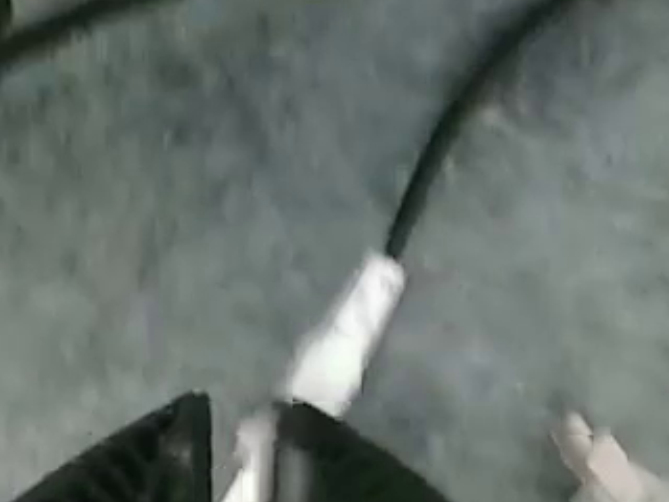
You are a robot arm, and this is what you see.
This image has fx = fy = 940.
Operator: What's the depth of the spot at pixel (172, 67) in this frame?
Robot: I'd estimate 157 mm.
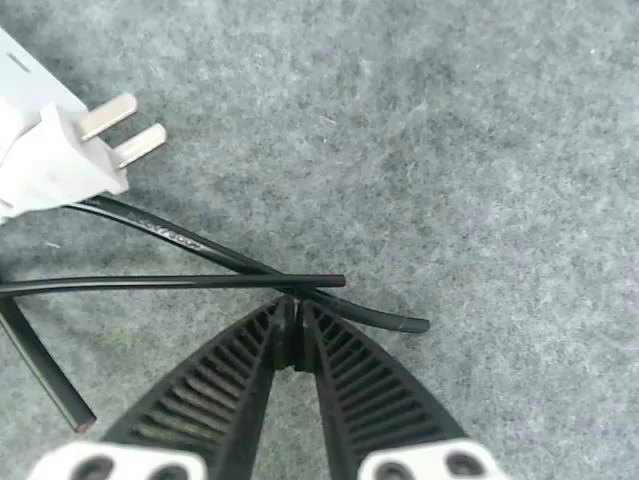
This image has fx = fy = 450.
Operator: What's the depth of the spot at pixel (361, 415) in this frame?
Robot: I'd estimate 87 mm.
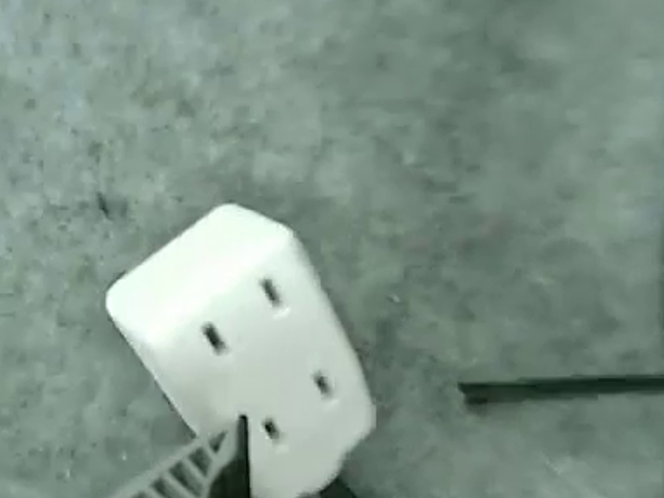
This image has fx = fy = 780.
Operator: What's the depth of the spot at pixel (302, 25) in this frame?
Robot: I'd estimate 152 mm.
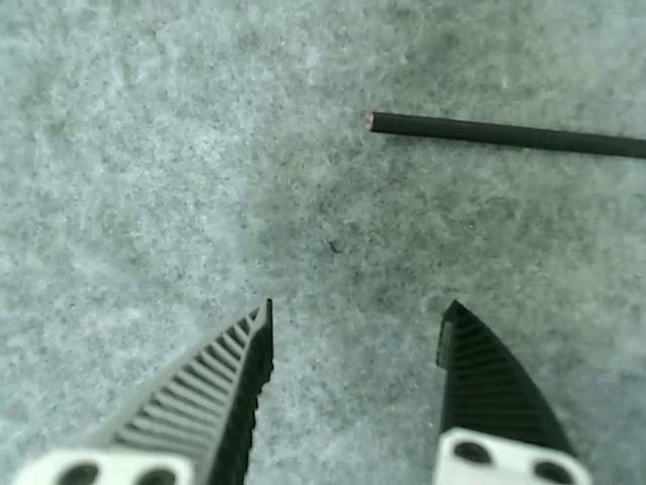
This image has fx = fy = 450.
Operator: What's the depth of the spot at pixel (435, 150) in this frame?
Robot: I'd estimate 129 mm.
